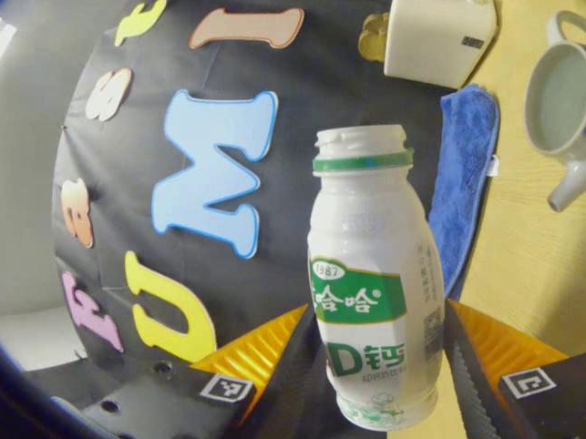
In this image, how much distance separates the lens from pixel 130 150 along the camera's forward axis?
0.739 m

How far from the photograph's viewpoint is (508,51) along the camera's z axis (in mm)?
237

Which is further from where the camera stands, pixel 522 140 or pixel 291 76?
pixel 291 76

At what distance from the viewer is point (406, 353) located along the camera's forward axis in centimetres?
9.9

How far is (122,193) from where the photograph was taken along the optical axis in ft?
2.511

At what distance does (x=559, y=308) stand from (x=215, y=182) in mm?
656

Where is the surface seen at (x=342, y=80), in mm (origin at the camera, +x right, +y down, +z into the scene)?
(91, -333, 548)

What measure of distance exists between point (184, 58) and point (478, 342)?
2.881 feet

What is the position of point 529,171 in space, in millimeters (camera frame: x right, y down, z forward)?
(217, -45, 202)

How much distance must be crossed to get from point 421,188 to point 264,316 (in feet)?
1.610

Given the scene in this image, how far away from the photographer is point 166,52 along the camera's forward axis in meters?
0.678

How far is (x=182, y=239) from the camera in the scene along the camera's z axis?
707 millimetres

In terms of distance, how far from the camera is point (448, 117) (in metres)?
0.440

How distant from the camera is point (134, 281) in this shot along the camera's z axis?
31.33 inches

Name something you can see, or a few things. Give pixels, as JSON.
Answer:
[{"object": "water bottle", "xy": [372, 277]}]

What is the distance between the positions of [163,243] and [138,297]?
263 mm

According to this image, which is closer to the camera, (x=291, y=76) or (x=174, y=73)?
(x=291, y=76)

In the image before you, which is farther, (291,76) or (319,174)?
(291,76)
